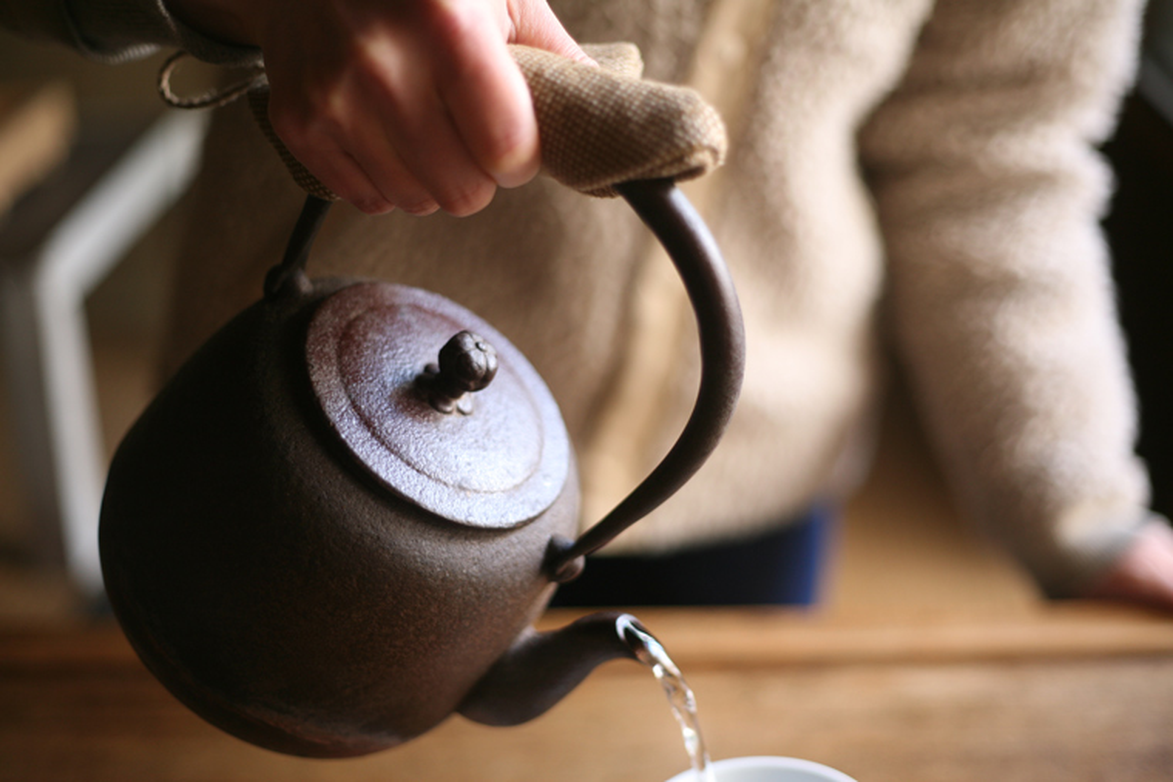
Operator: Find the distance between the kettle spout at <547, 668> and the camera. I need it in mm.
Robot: 411 millimetres
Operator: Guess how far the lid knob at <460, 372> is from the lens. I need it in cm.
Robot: 38.0 centimetres
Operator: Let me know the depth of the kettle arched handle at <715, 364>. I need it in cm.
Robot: 34.9 centimetres
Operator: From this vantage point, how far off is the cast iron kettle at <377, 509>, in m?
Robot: 0.369 metres
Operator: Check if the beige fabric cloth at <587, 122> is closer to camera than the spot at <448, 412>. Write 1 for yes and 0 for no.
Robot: 1
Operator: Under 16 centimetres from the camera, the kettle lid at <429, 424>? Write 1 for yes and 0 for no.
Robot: 0
